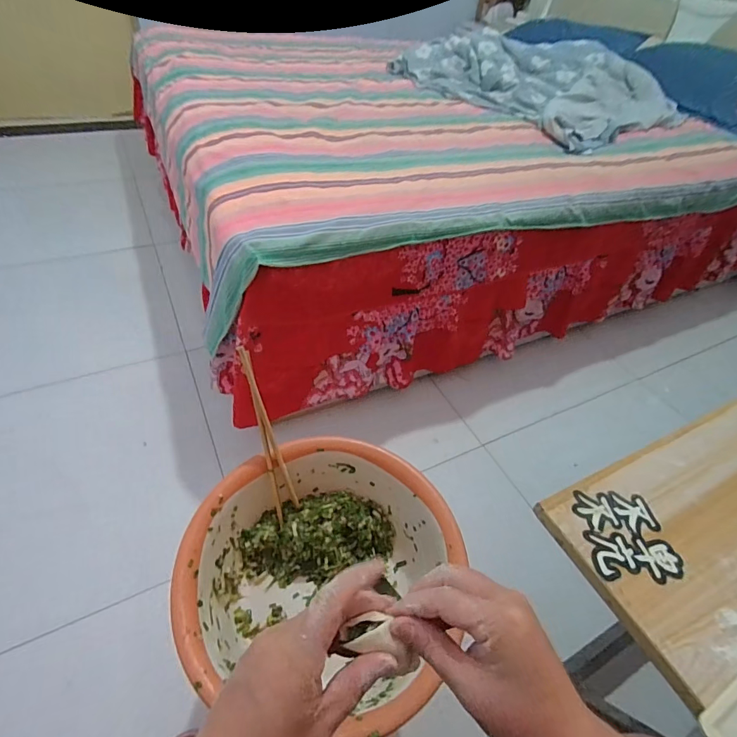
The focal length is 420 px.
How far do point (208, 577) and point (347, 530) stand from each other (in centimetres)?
17.2

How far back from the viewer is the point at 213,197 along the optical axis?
0.798 meters

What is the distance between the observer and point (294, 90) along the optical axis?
122.6 cm

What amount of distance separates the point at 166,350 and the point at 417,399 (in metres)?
0.708

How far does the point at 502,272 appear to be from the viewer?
3.219 ft

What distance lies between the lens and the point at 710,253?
4.713ft

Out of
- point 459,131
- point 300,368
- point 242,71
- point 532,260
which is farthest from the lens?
point 242,71

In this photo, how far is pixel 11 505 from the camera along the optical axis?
813mm

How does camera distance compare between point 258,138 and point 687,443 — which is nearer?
point 687,443

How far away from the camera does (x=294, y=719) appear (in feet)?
0.717

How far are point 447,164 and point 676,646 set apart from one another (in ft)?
3.154

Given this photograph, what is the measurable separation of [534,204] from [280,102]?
742 millimetres

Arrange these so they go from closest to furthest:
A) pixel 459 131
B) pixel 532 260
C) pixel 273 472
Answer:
1. pixel 273 472
2. pixel 532 260
3. pixel 459 131

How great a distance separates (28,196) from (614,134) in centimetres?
213.7

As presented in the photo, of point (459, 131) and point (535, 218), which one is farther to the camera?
point (459, 131)

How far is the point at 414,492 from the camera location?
50.4cm

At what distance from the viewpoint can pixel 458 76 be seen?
1506 millimetres

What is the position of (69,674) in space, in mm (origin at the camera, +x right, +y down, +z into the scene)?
(-460, 470, 644)

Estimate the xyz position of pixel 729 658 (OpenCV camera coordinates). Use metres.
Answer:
(0.253, 0.203, 0.293)

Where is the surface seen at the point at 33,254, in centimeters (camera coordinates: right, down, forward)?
(-109.5, -37.3, 136.7)

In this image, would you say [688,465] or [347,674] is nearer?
[347,674]

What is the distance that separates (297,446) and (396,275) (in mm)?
456

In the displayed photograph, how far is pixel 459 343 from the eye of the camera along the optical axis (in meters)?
1.087
